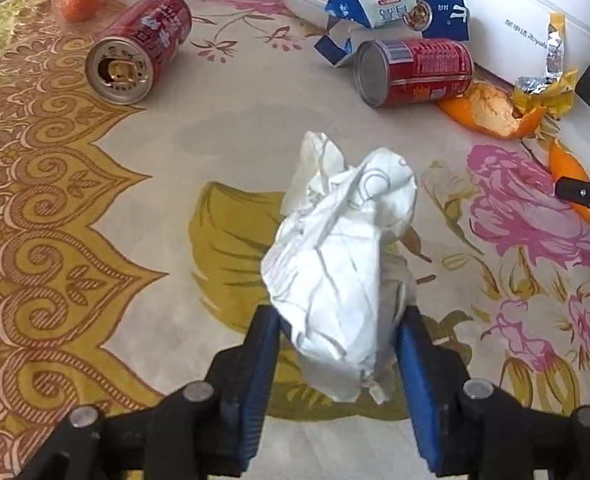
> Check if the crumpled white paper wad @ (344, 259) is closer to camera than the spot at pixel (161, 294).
Yes
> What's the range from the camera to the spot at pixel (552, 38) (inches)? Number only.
11.4
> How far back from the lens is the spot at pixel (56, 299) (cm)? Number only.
14.1
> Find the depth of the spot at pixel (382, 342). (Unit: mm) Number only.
107
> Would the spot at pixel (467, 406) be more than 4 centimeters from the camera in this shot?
Yes
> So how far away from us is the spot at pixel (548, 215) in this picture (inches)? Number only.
9.6
